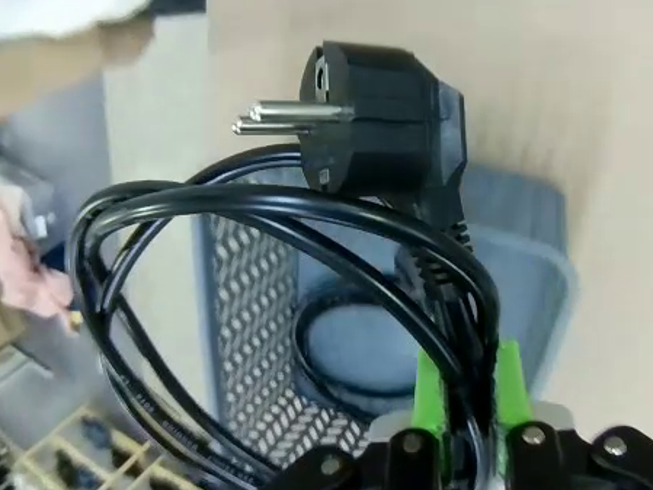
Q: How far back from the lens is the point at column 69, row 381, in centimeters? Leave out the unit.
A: 291.0
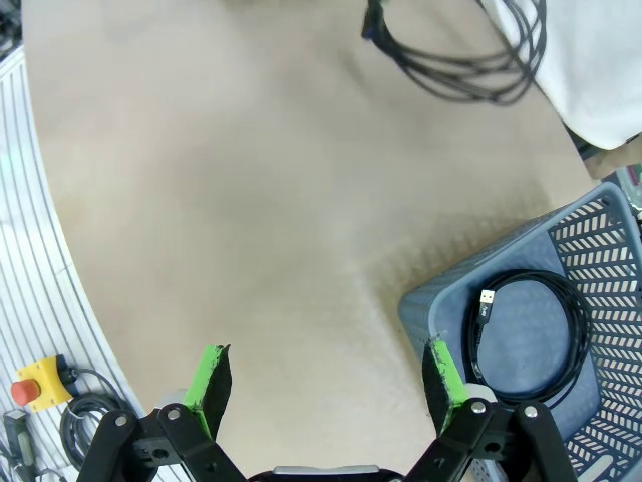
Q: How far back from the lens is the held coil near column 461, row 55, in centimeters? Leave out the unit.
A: 37.6
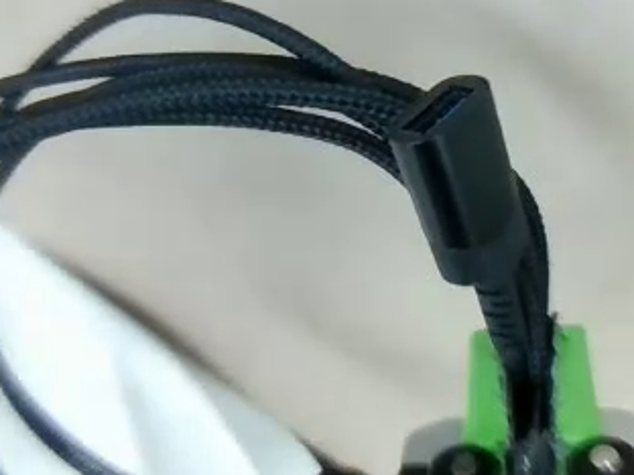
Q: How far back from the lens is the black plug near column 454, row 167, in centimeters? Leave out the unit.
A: 11.4
